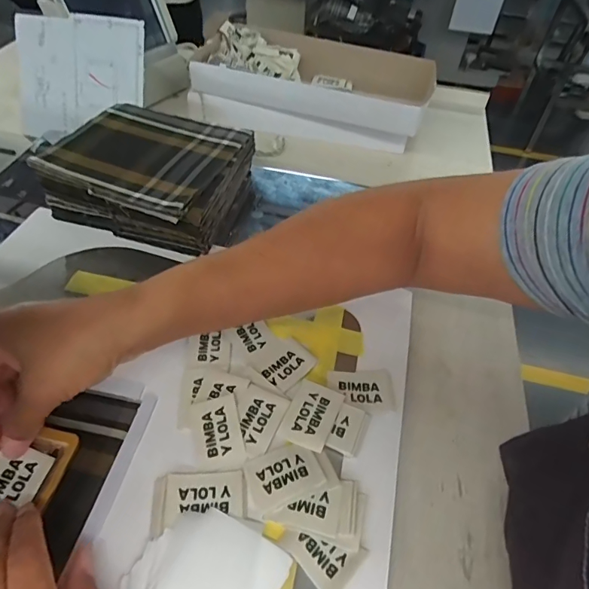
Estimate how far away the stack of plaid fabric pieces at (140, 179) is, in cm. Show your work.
Edge pixels: (27, 158), (233, 206)
True size ≈ 22.2 cm
Size in pixels = sqrt((233 - 27)^2 + (206 - 158)^2) = 212 px
Focal length ≈ 430 px
Depth = focal length * true size / size in pixels = 430 * 22.2 / 212 = 45.0 cm
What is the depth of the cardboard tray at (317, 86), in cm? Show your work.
Edge pixels: (189, 64), (425, 108)
True size ≈ 34.1 cm
Size in pixels = sqrt((425 - 189)^2 + (108 - 64)^2) = 240 px
Depth = focal length * true size / size in pixels = 430 * 34.1 / 240 = 61.1 cm
